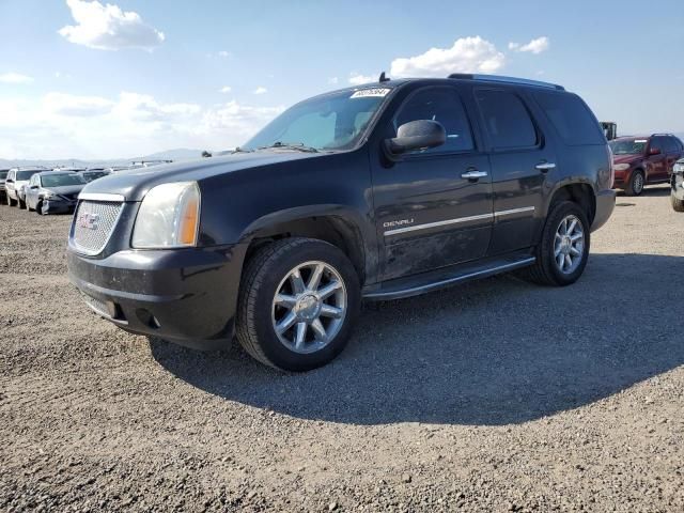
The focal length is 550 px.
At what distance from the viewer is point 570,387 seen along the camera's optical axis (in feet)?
10.4

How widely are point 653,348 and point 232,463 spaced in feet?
9.53

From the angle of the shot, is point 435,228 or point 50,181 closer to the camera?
point 435,228

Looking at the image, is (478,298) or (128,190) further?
(478,298)

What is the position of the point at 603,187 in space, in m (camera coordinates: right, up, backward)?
(2.78, 0.73, -5.83)

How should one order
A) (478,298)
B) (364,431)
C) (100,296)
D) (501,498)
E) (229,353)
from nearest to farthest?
(501,498) → (364,431) → (100,296) → (229,353) → (478,298)

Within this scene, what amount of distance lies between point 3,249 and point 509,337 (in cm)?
874

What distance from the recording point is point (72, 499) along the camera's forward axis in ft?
7.29

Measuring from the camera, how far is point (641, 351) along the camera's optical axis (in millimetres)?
3686

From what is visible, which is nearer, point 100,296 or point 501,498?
point 501,498

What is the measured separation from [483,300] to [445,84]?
1.95 m

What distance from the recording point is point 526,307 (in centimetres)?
478

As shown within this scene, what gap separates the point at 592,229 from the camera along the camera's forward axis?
5926 millimetres

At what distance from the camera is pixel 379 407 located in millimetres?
3000

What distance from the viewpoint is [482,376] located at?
11.0 feet

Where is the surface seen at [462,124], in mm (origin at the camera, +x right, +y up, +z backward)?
(990, 1087, -4508)

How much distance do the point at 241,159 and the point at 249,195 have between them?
0.56m

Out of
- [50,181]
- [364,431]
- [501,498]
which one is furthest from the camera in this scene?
[50,181]

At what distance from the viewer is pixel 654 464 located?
2365mm

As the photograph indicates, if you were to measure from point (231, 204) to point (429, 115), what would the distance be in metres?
1.96

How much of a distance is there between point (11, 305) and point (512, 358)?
4.59m

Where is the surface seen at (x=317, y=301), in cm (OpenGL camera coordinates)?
(-15, -29, -349)

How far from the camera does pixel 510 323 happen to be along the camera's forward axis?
172 inches
